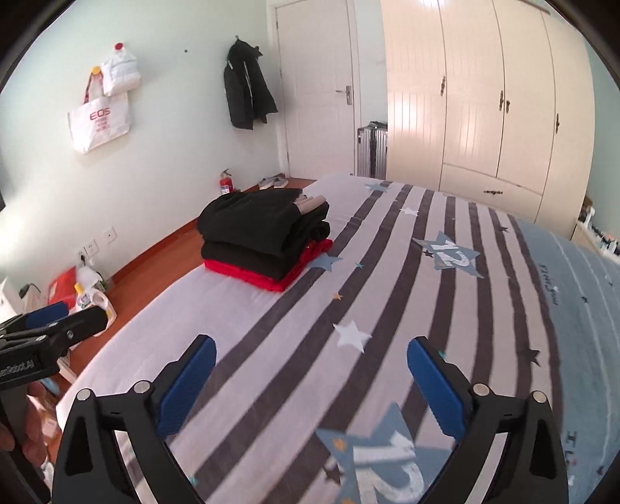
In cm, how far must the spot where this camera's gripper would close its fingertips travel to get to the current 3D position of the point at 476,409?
9.2

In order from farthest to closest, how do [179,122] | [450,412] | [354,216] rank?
[179,122], [354,216], [450,412]

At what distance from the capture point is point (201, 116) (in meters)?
1.514

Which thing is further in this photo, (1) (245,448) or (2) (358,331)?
(2) (358,331)

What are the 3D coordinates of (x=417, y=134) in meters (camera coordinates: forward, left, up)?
(1.270, -0.699, 0.882)

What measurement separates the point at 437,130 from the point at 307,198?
49.04 inches

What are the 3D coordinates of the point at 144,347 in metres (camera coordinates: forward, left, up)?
(0.403, 0.355, -0.165)

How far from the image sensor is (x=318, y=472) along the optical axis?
0.233m

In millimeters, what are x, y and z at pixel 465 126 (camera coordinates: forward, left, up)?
(1067, -970, 898)

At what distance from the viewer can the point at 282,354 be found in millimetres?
390

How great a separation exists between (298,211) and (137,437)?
1.611ft

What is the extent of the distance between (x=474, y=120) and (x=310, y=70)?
160.7 cm

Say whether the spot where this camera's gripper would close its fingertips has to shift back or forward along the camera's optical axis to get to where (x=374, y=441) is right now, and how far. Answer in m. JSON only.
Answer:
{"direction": "forward", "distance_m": 0.133}

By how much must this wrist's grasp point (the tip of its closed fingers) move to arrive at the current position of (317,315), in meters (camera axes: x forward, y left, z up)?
(0.327, -0.013, -0.051)

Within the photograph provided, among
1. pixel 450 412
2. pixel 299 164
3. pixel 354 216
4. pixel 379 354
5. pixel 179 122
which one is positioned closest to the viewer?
pixel 450 412

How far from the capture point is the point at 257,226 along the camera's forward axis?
19.09 inches

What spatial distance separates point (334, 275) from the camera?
1.787 feet

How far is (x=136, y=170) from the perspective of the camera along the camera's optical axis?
1.227 m

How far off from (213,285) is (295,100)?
2309mm

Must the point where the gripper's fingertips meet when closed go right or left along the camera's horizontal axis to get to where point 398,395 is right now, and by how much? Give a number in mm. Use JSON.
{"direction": "right", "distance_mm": 134}

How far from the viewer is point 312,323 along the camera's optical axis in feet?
1.444

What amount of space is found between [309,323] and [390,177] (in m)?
1.460

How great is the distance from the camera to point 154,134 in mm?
1233

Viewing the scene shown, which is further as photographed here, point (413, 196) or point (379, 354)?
point (413, 196)

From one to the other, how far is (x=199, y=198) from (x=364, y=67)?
6.131ft

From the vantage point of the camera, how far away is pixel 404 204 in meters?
0.831

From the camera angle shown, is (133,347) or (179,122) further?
(179,122)
